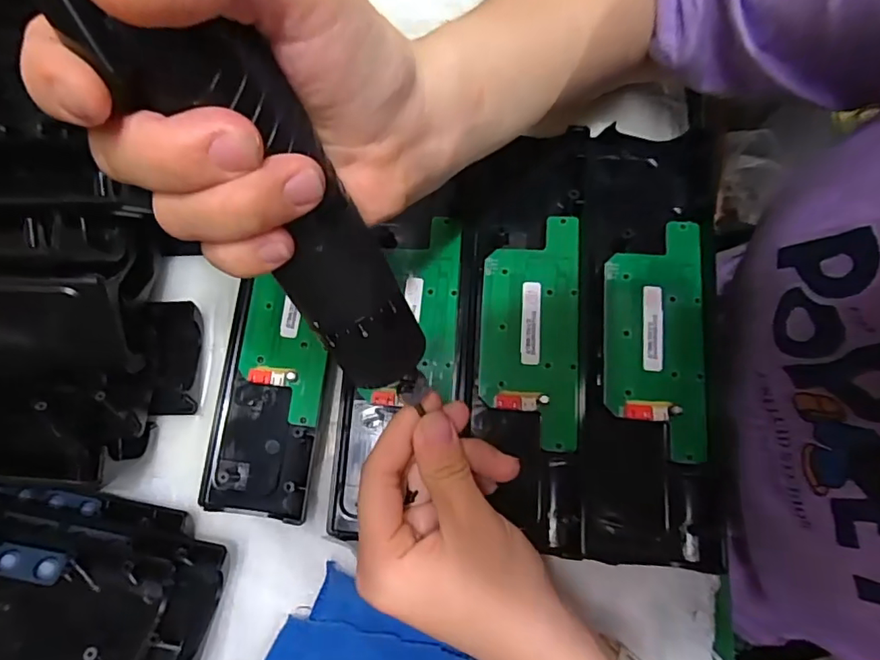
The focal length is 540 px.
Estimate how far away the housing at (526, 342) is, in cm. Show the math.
Edge pixels: (550, 140), (542, 551)
Physical size ≈ 24.3 cm
Size in the image = √((550 − 542)² + (551 − 140)²) = 411 px
Distance = focal length × physical size / size in the image = 540 × 24.3 / 411 = 31.9 cm
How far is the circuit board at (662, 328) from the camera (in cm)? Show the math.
Edge pixels: (671, 221), (677, 463)
Physical size ≈ 13.6 cm
Size in the image = √((677 − 671)² + (463 − 221)²) = 242 px
Distance = focal length × physical size / size in the image = 540 × 13.6 / 242 = 30.3 cm
